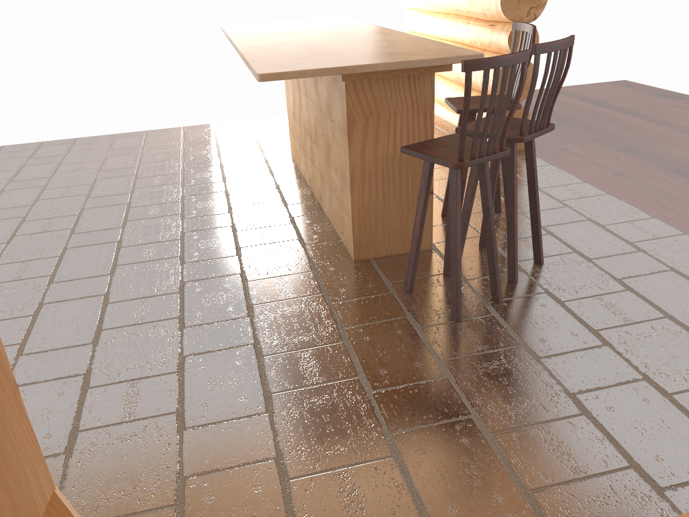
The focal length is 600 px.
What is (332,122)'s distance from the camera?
3849 millimetres

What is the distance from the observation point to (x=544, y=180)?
5.02 metres

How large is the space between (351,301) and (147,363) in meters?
1.14

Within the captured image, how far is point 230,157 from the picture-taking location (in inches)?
242

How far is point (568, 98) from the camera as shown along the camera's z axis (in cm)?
778

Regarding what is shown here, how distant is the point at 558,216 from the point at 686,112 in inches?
146

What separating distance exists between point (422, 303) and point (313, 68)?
1.37 m

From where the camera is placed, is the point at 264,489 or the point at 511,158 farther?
the point at 511,158

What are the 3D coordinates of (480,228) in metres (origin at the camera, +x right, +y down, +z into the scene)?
(0.95, -0.21, 4.19)

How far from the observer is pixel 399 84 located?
11.2 ft

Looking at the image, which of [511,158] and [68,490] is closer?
[68,490]

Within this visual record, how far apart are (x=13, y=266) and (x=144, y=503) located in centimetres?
255

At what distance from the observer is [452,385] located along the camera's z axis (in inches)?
105

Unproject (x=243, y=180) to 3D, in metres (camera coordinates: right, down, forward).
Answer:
(-0.92, -0.72, 5.45)

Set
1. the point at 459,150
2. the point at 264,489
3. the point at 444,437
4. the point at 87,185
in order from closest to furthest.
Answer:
the point at 264,489, the point at 444,437, the point at 459,150, the point at 87,185

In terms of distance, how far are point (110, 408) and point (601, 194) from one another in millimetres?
3821

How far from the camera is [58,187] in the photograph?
18.2ft

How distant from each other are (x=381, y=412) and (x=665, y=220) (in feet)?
9.16

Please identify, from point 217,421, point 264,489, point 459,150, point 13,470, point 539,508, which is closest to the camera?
point 13,470

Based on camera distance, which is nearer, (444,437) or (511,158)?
(444,437)

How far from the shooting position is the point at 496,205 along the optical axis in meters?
4.41

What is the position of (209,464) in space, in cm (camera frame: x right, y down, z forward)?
(-52, 80, 231)

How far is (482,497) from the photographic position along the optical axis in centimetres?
210
